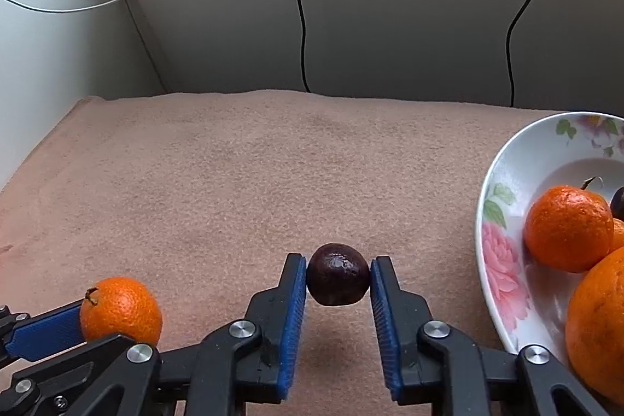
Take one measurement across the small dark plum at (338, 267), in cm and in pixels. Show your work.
Actual size ≈ 2.3 cm
Endpoints: (338, 243), (338, 306)
Size in pixels = 306 - 243 = 63 px
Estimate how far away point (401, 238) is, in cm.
16.2
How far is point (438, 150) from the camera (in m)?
0.198
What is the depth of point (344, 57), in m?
0.366
